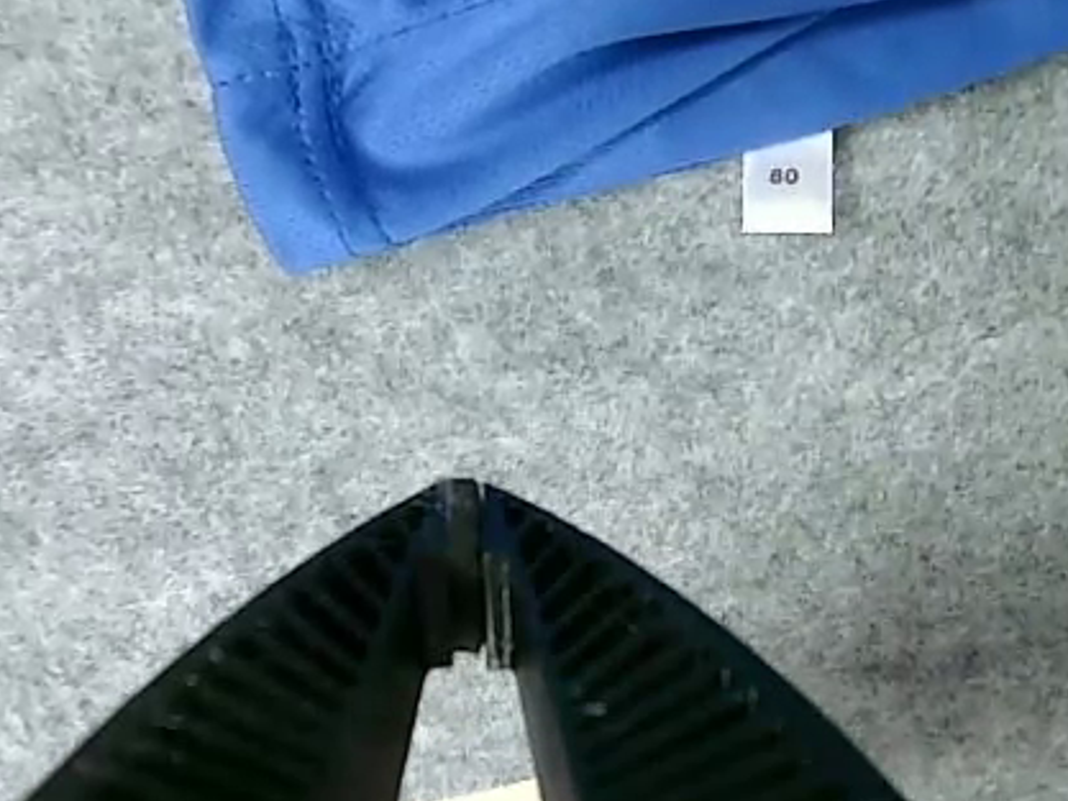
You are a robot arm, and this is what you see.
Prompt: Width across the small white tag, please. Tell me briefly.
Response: Somewhere near 1.4 centimeters.

